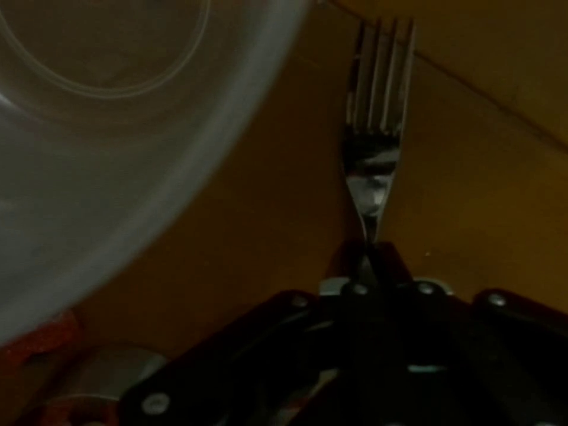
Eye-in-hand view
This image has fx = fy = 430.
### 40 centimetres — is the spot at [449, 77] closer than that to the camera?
Yes

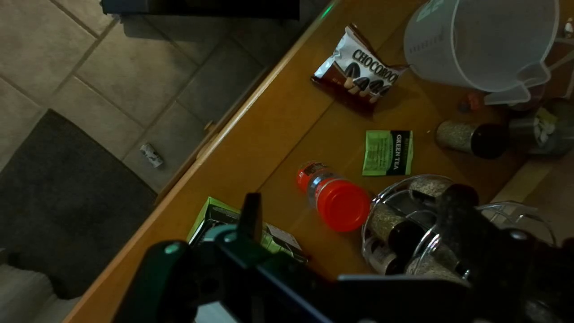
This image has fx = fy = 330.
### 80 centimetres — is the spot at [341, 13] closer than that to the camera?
Yes

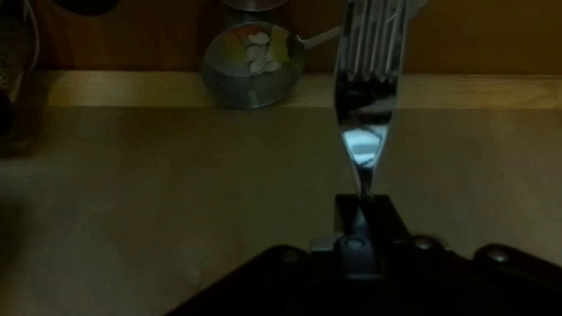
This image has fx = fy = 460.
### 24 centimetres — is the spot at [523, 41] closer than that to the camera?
No

